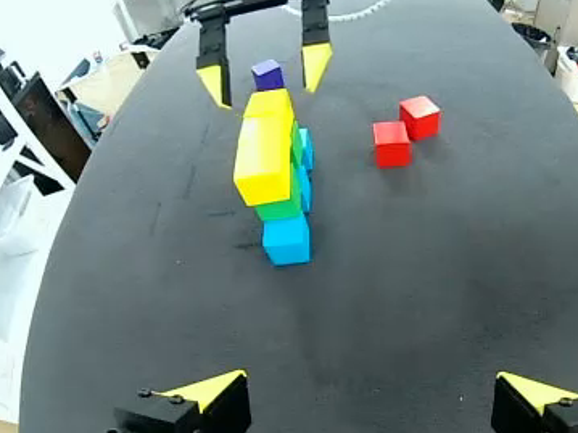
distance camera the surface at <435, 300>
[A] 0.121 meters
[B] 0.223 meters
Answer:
B
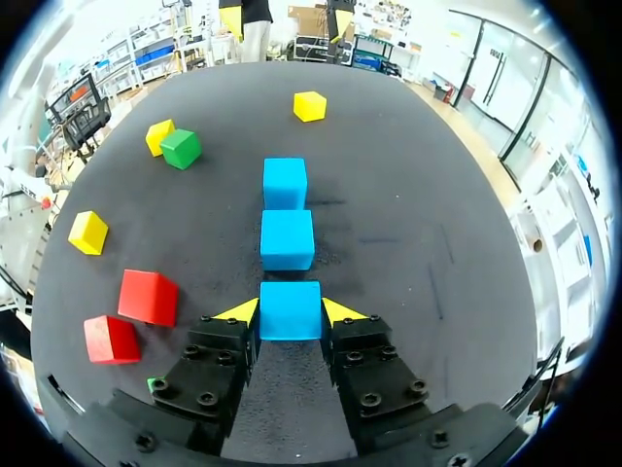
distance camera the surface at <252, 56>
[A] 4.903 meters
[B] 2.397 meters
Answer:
B
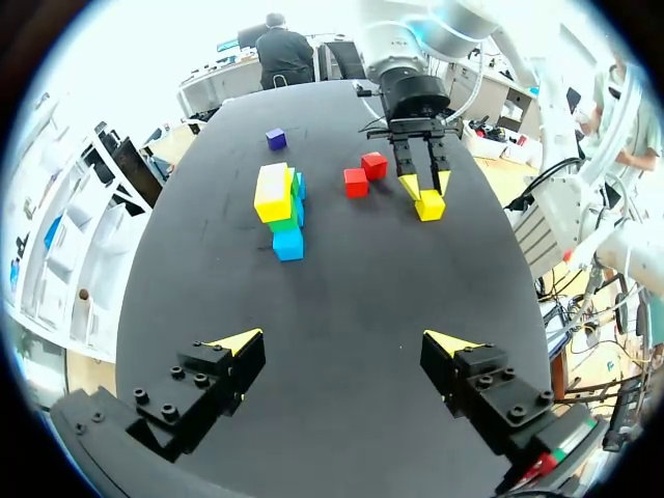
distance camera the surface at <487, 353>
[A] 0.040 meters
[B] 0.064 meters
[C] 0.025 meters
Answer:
B
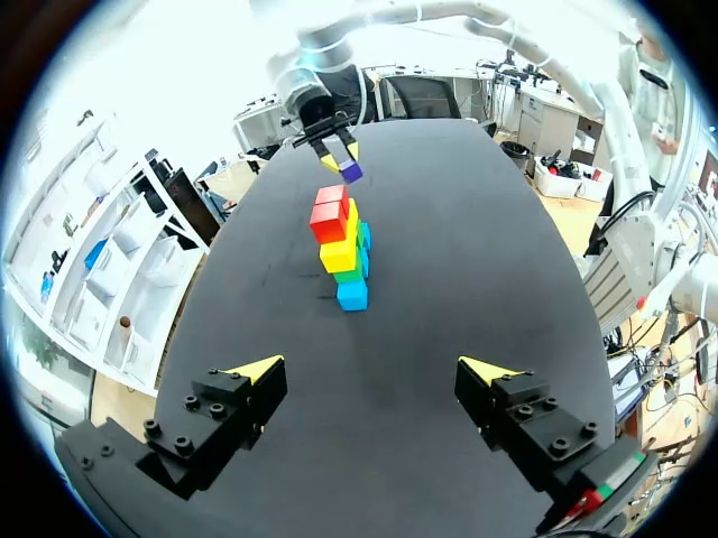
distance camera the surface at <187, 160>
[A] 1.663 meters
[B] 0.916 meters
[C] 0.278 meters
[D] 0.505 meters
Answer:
A
